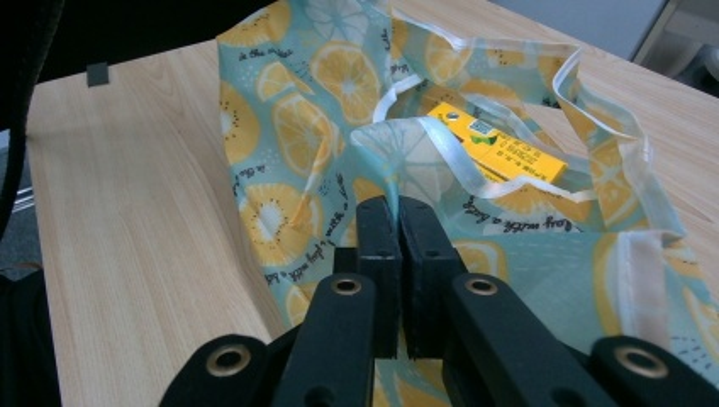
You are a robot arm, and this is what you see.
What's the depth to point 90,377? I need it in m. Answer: Maybe 0.195 meters.
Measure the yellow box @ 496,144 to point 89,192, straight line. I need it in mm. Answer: Roughly 301 millimeters.
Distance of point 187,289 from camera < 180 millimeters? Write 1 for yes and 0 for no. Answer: 0
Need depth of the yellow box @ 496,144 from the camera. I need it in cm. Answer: About 15.7 centimeters from the camera.
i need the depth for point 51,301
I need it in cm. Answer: I'd say 22.5 centimeters.
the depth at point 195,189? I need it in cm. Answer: Its depth is about 29.0 centimeters.
